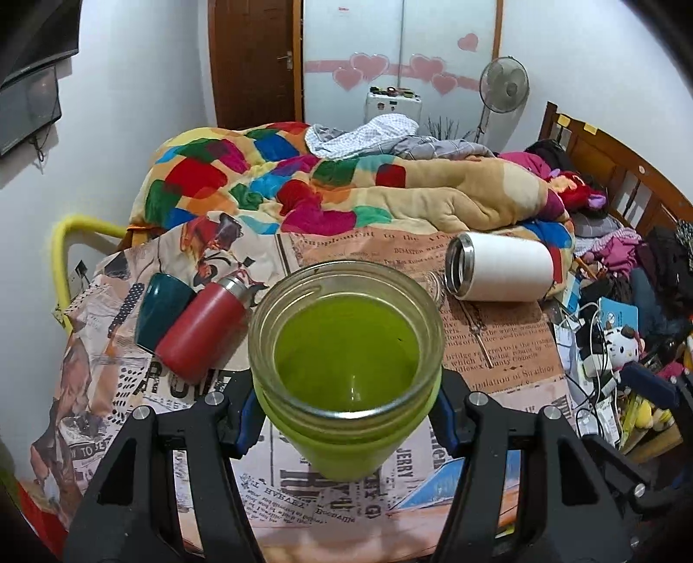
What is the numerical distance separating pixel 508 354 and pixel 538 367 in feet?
0.16

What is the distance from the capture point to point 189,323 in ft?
0.78

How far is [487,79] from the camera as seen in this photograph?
1104mm

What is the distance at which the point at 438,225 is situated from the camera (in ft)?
1.91

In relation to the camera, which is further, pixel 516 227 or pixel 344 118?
pixel 344 118

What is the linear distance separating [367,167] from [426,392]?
28.44 inches

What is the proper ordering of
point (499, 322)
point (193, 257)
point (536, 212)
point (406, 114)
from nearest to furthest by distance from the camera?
point (499, 322) → point (193, 257) → point (536, 212) → point (406, 114)

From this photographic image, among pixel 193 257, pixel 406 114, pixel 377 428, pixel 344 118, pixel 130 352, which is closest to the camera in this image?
pixel 377 428

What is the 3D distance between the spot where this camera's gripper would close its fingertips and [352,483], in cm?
15.9

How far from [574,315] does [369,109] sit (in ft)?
5.23

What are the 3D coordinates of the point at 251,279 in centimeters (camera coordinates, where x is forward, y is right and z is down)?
(44.4, -16.5, 0.1)

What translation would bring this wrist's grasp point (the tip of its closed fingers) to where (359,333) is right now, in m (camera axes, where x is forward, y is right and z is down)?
(-0.038, 0.005, -0.016)

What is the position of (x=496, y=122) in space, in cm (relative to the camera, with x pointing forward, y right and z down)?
(162.8, 121.0, -127.0)

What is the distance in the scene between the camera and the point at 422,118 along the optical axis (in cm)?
176.5

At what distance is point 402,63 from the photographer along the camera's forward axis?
1456mm

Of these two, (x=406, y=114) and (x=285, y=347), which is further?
(x=406, y=114)

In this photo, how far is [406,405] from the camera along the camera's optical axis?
62mm

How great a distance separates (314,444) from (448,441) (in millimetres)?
39

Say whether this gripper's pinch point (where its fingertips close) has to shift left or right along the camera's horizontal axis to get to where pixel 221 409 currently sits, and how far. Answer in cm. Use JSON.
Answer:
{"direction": "left", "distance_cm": 3.8}

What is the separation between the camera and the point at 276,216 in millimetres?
624

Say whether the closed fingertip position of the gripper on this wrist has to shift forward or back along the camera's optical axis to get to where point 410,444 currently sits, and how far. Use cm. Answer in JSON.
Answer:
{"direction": "forward", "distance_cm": 8.1}

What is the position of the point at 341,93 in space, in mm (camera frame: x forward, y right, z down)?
(1638, -43, -1387)

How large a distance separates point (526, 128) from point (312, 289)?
2.04m

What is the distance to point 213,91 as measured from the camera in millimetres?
1900

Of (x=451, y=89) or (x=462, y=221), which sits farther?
(x=451, y=89)

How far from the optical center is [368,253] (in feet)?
1.58

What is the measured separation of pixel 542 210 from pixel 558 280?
20.6 centimetres
